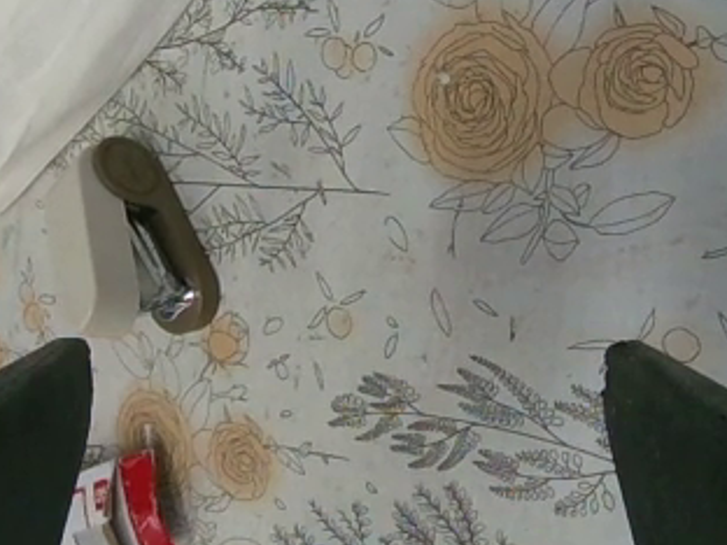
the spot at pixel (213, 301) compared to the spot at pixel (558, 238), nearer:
the spot at pixel (558, 238)
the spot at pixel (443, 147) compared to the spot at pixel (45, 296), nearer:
the spot at pixel (443, 147)
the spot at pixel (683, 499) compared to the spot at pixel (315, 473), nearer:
the spot at pixel (683, 499)
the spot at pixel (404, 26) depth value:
24.1 cm
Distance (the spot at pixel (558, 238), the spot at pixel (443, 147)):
3.9 cm
